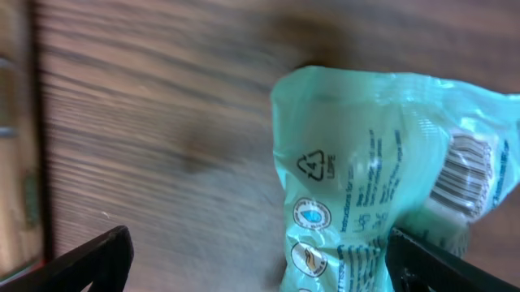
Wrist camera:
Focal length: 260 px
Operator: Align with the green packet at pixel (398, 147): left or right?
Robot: right
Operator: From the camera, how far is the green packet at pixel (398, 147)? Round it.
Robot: 3 inches
